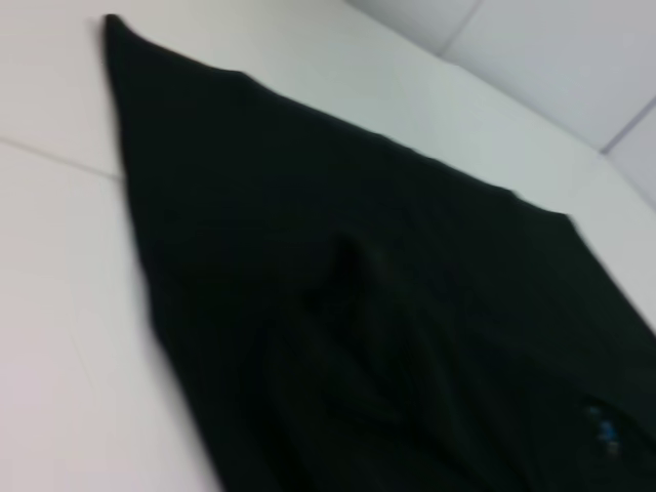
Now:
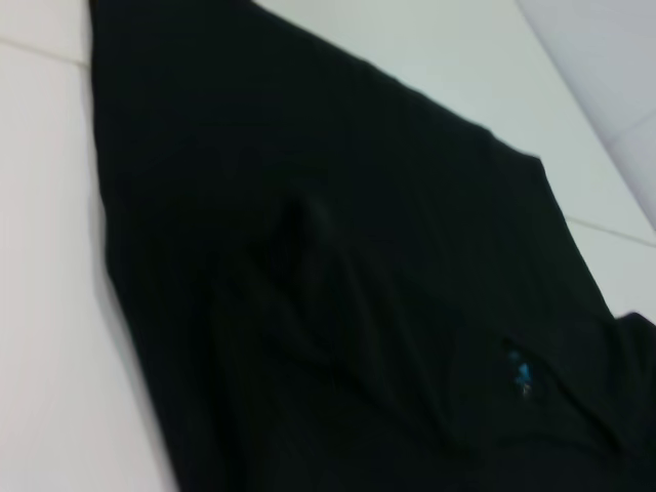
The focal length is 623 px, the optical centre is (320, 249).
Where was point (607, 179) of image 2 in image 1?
out of view
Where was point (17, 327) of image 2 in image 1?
[174, 466]
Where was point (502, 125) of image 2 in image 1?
[635, 287]
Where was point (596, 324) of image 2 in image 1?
out of view
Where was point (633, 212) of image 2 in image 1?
out of view
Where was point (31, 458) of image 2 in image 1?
out of view
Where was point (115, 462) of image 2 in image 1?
out of view
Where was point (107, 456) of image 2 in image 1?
out of view
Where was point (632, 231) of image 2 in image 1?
out of view
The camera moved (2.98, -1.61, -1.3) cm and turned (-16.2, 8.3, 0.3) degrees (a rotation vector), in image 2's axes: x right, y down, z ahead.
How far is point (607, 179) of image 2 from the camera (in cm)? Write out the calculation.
Same point in image 1: out of view, so can't triangulate
Depth ≈ 87.1 cm
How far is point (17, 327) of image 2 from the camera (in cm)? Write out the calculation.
Same point in image 1: (174, 466)
Lens distortion: small
Without the rotation = (174, 466) rotated by (16.2, -8.3, -0.3) degrees = (86, 288)
Disparity in x = 86 − 17 = 69 px
Pixels from centre = 86 − 320 = -234 px
Depth = (focal length × move right − pixels from centre × move ahead) ÷ disparity = (623 × 2.98 − (-234) × (-1.3)) ÷ 69 = (1856.54 − 304.2) ÷ 69 = 1552.34 ÷ 69 = 22.5 cm
